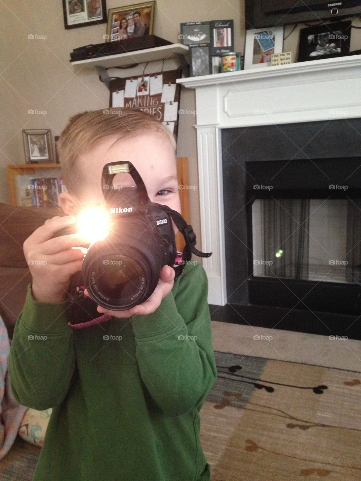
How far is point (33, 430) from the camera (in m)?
1.156
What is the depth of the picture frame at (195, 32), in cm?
208.8
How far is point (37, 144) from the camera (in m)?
2.602
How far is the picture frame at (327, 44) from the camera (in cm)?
186.2
